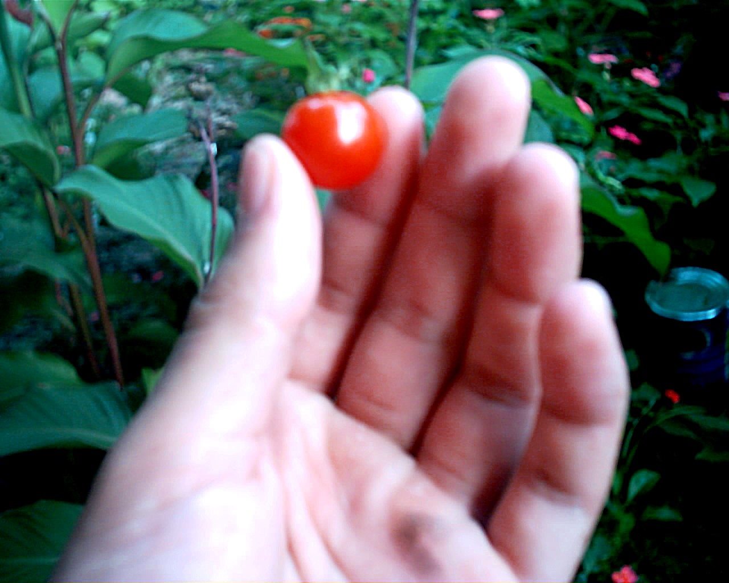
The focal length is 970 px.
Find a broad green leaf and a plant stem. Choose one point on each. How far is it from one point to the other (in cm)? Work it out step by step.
Broad green leaf: pixel (189, 34), depth ≈ 65.6 cm
Plant stem: pixel (86, 202), depth ≈ 71.5 cm
Difference across the image ≈ 13.9 cm
Depth difference = 71.5 - 65.6 = 5.9 cm
Total distance = √(difference across the image² + depth difference²) = √(13.9² + 5.9²) = 15.1 cm
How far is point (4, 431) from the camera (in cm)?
62.3
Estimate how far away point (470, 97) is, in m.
0.55
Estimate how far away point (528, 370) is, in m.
0.57
